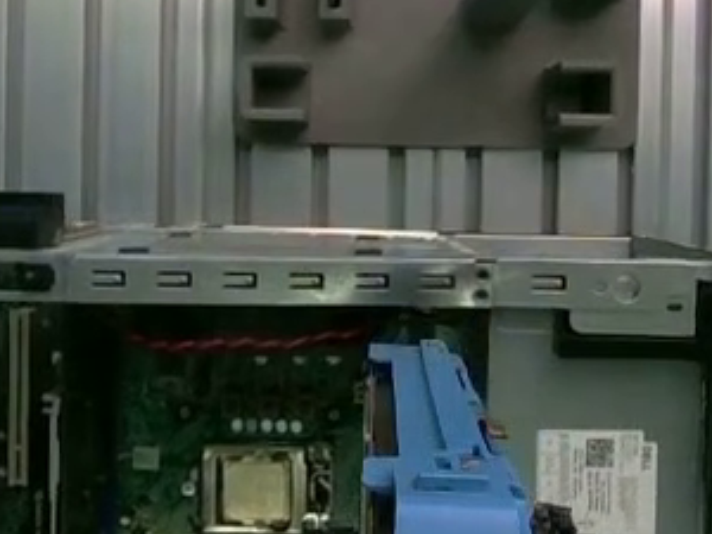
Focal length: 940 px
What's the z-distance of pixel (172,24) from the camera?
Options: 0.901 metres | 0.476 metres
0.476 metres
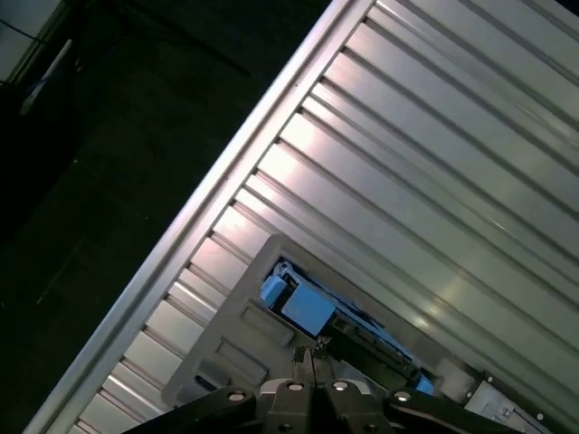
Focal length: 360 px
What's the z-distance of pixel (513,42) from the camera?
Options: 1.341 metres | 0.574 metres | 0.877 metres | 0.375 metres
0.375 metres
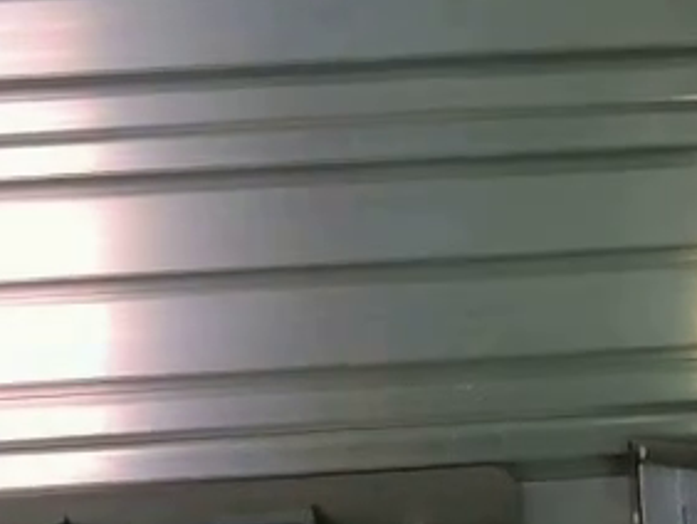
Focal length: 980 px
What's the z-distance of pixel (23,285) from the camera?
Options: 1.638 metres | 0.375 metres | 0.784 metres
0.375 metres
